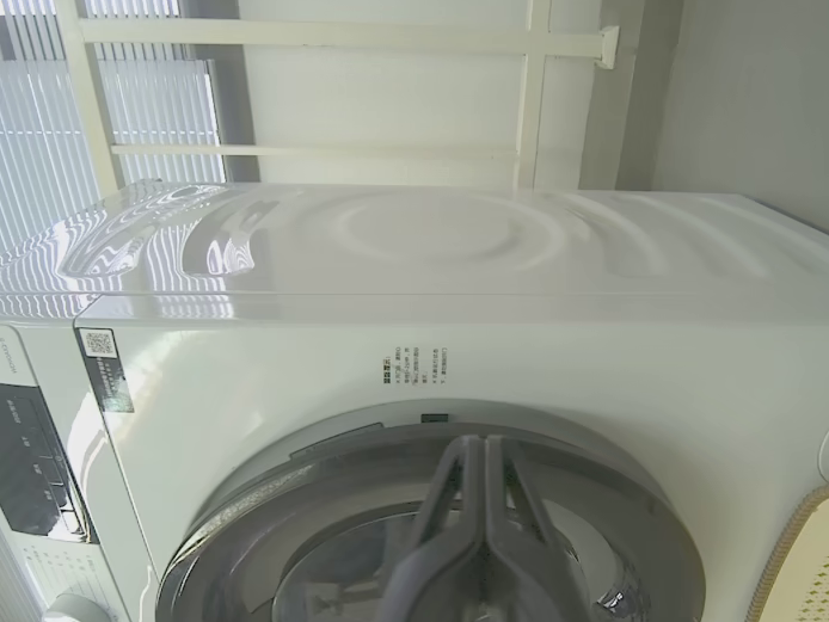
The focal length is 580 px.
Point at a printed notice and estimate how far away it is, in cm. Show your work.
Pixel: (417, 363)
Edges: (381, 365), (448, 365)
Apparent span = 448 - 381 = 67 px
Real span ≈ 4.6 cm
Depth = focal length · real span / apparent span = 580 · 4.6 / 67 = 39.8 cm
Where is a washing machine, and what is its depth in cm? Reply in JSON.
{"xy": [215, 367], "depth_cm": 39.4}
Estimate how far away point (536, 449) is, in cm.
38.9
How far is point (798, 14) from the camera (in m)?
0.670
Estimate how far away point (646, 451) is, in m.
0.455
